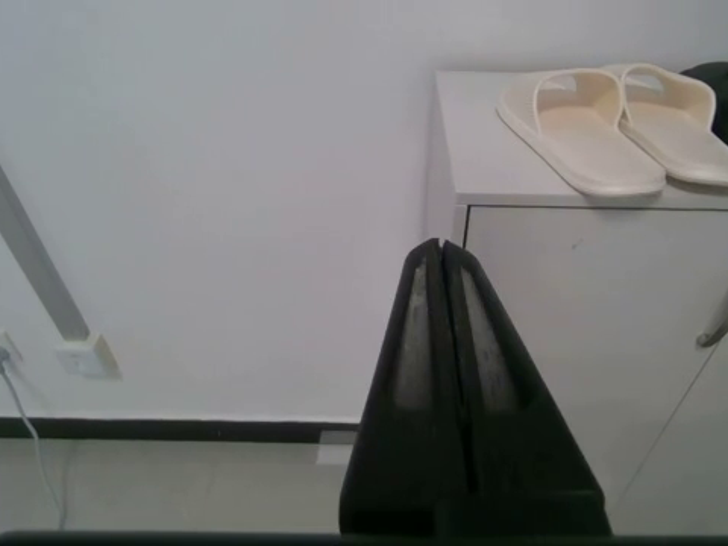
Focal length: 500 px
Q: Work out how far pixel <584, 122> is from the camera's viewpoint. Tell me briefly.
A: About 346 millimeters.
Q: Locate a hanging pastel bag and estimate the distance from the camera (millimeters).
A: I can't answer that: there isn't a hanging pastel bag in the photo.
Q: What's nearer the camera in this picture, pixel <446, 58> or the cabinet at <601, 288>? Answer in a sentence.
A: That's the cabinet at <601, 288>.
